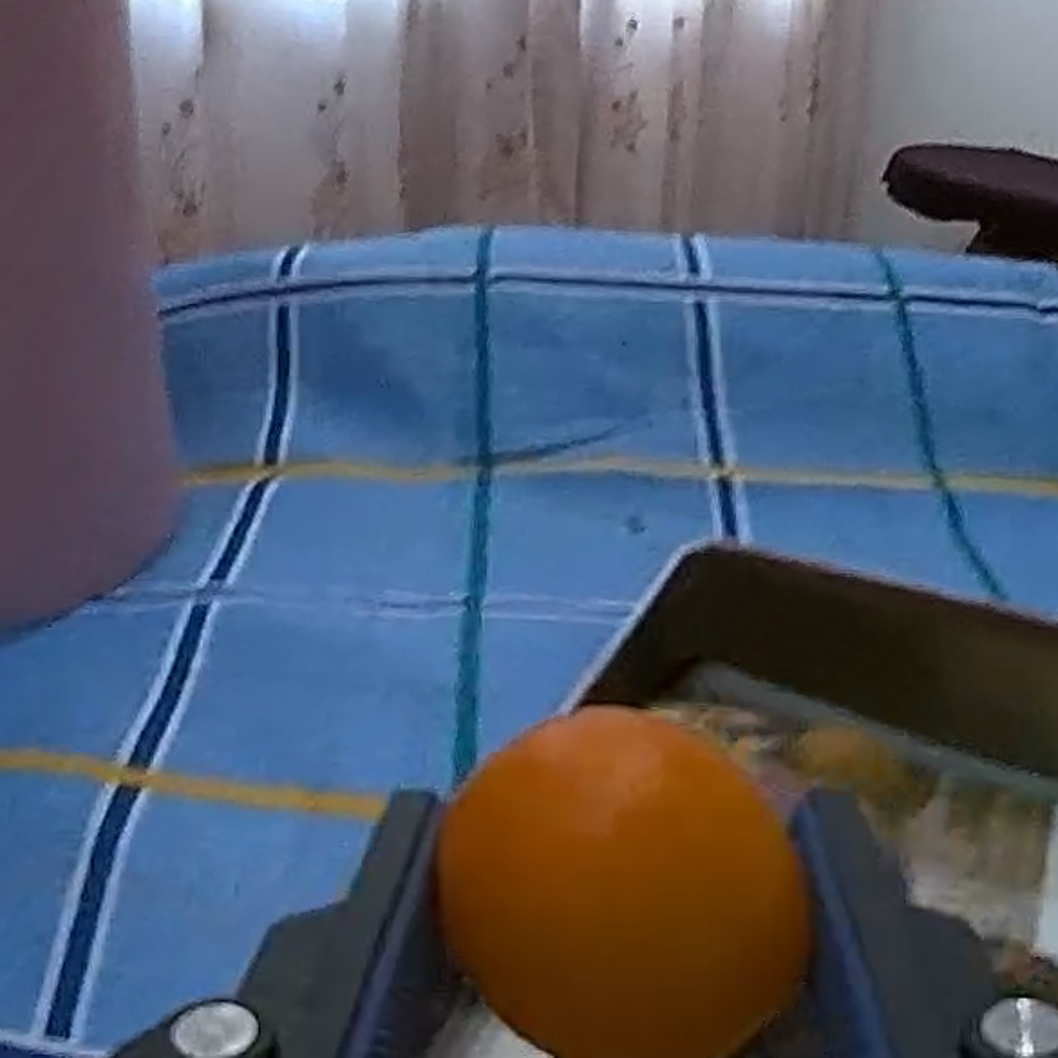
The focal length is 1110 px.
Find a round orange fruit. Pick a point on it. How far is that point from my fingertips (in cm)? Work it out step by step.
Where the fingertips would meet: pixel (617, 830), depth: about 13.1 cm
Round orange fruit: pixel (626, 908), depth: about 9.6 cm
Forward = object depth - fingertip depth = 9.6 - 13.1 = -3.5 cm
Right of the fingertips: about 0.1 cm
Down from the fingertips: about -0.2 cm
Distance = sqrt(forward^2 + right^2 + down^2) = sqrt((-3.5)^2 + 0.1^2 + (-0.2)^2) = 3.5 cm
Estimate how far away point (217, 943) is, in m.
0.193
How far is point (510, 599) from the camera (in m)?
0.306
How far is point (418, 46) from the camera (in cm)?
126.4
